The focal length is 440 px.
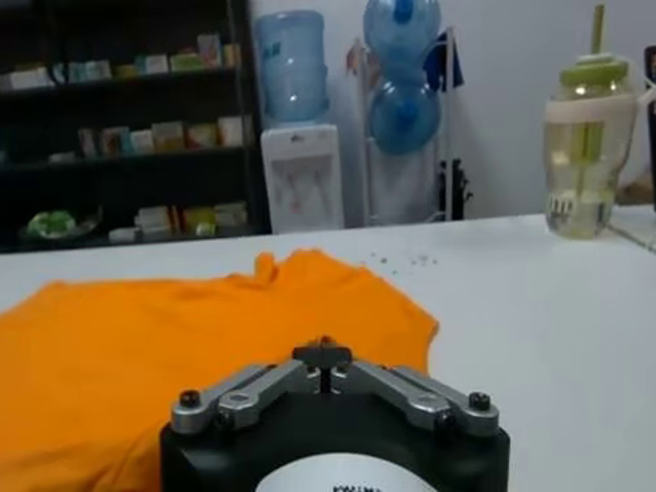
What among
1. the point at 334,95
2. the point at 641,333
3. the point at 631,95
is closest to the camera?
the point at 641,333

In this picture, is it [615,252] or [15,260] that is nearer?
[615,252]

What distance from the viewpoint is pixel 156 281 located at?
0.612 meters

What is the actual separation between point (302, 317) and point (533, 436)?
257 millimetres

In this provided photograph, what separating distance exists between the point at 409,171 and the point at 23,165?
173.9 centimetres

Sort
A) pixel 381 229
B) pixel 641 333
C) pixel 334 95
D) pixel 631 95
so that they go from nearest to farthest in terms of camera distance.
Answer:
1. pixel 641 333
2. pixel 631 95
3. pixel 381 229
4. pixel 334 95

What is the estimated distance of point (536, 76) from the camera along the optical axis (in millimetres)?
1961

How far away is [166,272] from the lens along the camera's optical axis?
66.4 cm

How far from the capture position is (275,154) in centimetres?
168.7

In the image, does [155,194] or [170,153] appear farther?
[155,194]

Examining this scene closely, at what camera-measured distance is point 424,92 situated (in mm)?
1624

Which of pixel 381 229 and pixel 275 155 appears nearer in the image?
pixel 381 229

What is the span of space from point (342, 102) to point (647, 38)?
1.272 metres

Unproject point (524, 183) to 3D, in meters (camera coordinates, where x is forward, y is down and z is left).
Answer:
(2.114, -0.289, -0.911)

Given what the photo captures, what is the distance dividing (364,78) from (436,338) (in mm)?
1452

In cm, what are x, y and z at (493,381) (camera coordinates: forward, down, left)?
(38.3, 11.6, -14.1)

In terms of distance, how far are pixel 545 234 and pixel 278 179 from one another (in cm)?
120.7

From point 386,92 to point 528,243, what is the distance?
119.7 cm

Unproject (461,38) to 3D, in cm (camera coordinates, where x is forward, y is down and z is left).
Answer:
(190.7, -87.9, -56.2)

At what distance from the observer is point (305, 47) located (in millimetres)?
1651

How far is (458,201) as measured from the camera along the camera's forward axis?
2.031 m

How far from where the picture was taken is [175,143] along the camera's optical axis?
6.380 feet

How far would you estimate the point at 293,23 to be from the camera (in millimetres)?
1610
